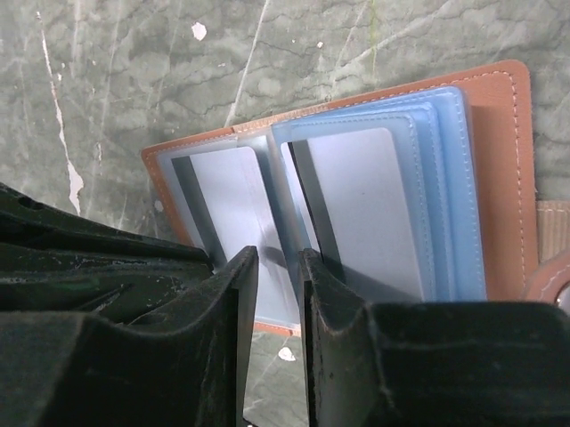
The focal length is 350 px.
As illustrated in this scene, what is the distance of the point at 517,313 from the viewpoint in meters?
0.03

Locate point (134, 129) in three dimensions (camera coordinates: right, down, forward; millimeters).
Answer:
(-83, -43, 184)

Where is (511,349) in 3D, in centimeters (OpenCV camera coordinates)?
(2.0, 1.3, 3.1)

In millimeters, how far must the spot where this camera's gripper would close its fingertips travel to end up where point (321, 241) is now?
22

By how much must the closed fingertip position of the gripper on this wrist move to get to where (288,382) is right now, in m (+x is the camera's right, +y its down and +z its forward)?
(0.001, 0.078, 0.043)

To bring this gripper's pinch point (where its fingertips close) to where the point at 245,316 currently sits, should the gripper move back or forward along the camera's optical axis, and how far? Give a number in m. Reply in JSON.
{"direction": "back", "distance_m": 0.040}

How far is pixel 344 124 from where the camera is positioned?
107mm

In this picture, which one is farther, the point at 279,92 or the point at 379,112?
the point at 279,92

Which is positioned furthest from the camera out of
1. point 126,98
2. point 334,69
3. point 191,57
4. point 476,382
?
point 126,98

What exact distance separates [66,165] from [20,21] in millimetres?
85

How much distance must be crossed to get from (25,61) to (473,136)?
253 mm

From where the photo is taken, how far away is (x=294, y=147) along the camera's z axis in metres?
0.12

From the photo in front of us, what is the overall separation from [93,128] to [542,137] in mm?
214

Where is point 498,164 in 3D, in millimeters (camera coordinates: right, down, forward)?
(62, -14, 104)

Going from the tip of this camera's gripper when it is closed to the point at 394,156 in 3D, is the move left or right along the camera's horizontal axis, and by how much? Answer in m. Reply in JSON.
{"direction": "right", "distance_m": 0.033}

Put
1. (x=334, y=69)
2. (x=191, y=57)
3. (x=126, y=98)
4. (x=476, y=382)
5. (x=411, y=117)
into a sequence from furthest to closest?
(x=126, y=98), (x=191, y=57), (x=334, y=69), (x=411, y=117), (x=476, y=382)

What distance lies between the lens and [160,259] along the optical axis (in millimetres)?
162

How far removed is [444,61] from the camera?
10.5cm

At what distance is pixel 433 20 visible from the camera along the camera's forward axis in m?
0.10

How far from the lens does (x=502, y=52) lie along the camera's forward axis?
0.10 meters

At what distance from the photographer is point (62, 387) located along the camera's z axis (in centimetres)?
2.9

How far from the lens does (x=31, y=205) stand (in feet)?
0.48

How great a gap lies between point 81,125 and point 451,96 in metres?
0.20

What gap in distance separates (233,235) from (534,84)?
12.4 centimetres

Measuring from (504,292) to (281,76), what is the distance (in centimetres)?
10.9

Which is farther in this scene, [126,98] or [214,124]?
[126,98]

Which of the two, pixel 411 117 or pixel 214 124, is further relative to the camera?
pixel 214 124
